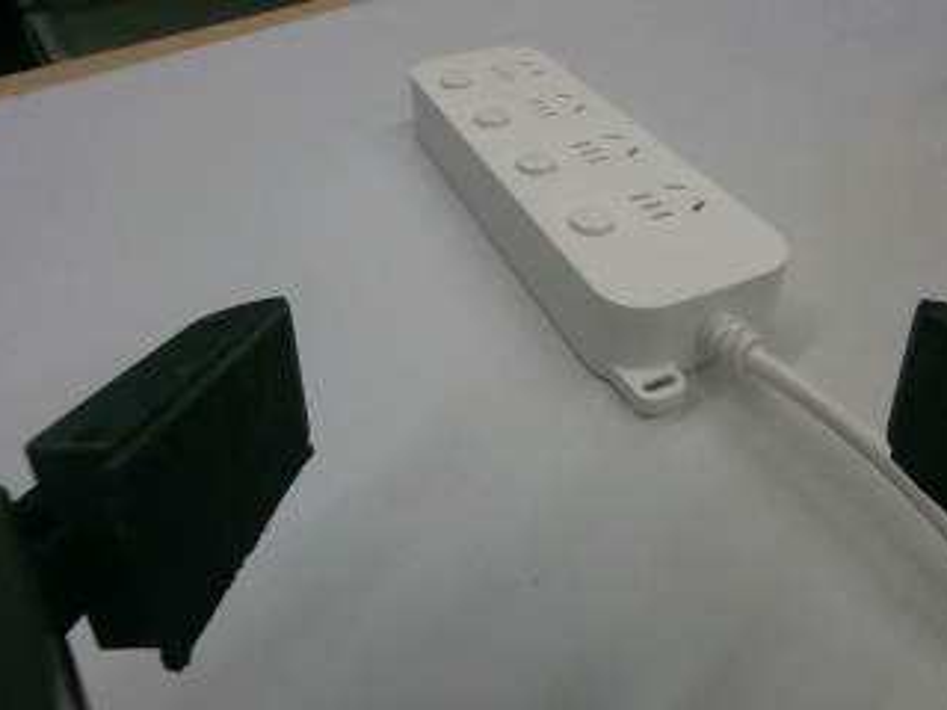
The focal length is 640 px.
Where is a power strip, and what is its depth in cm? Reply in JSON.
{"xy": [640, 252], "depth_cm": 19.4}
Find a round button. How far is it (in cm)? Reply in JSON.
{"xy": [590, 220], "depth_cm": 20.3}
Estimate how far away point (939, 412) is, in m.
0.083
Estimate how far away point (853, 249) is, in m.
0.247
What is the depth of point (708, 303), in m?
0.183
